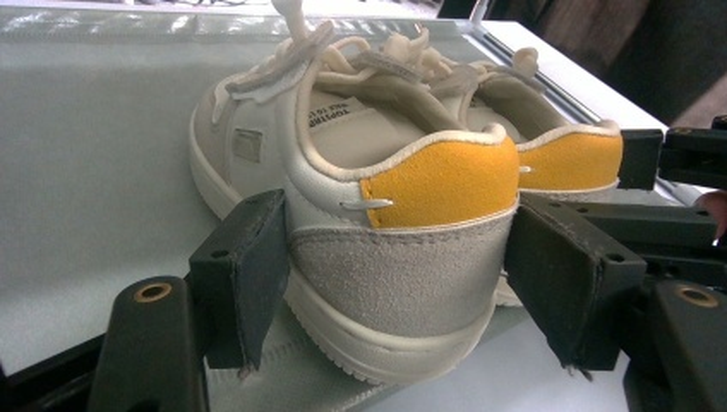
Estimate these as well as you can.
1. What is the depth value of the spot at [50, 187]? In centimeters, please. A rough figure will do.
15
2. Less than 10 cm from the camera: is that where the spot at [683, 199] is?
No
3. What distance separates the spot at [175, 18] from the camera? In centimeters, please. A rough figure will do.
25
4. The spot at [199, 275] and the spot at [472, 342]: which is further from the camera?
spot at [472, 342]
